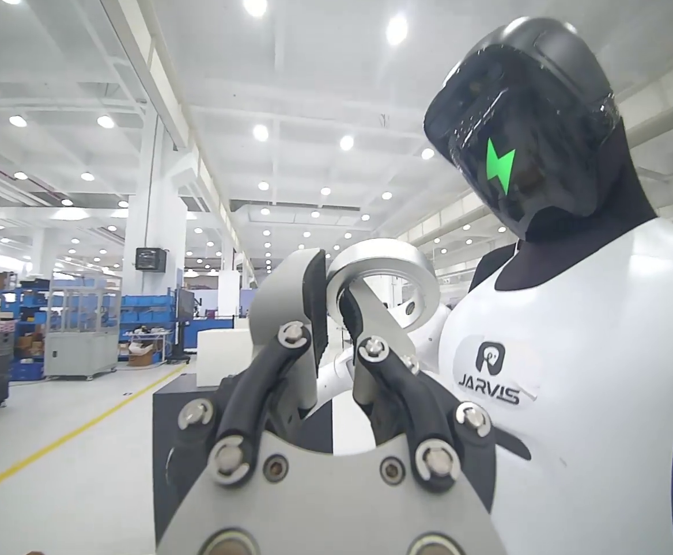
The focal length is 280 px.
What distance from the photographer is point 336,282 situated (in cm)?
12.6

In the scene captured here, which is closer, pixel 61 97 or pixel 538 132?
pixel 538 132

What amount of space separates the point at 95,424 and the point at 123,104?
495.1cm

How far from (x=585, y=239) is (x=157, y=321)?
698.2 centimetres

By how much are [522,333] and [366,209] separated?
802.8 centimetres

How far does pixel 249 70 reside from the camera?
4198 mm

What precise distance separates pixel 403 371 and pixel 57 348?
697.3 cm

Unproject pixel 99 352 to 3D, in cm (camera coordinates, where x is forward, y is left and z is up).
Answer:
(496.9, 450.6, -141.6)

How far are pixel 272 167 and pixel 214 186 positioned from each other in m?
1.655

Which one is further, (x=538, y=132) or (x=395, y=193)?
(x=395, y=193)

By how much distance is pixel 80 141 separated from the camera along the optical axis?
497.5 centimetres

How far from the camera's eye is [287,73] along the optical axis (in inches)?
167.44

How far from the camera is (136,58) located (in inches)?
136.87

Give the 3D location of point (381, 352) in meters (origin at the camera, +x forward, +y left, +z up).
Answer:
(0.086, -0.014, -0.023)

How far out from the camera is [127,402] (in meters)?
3.644

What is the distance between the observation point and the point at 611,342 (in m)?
0.190

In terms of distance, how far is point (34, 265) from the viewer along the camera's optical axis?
6168 millimetres

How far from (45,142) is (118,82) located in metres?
2.299

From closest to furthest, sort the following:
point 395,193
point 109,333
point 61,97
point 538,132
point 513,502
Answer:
point 513,502 < point 538,132 < point 61,97 < point 109,333 < point 395,193

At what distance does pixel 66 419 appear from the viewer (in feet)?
9.602

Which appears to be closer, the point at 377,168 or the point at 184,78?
the point at 184,78

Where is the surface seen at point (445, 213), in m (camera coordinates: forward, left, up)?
(7.787, -3.091, 1.819)

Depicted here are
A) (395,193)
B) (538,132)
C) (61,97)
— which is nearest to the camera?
(538,132)
